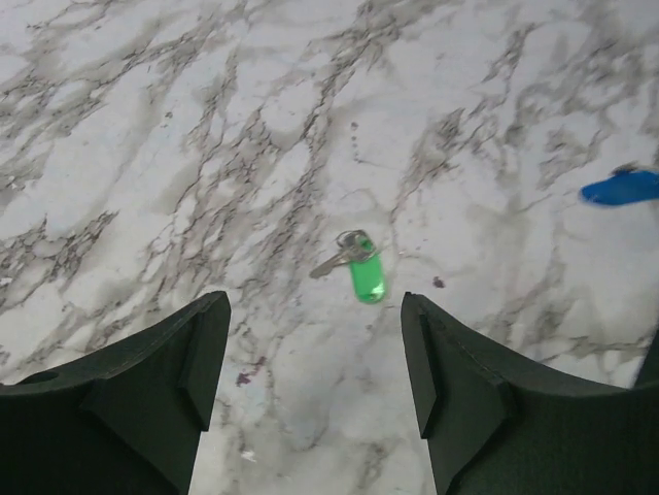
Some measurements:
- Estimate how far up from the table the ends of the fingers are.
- 135 millimeters
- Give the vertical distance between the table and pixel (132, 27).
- 0 millimeters
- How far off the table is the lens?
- 278 millimeters
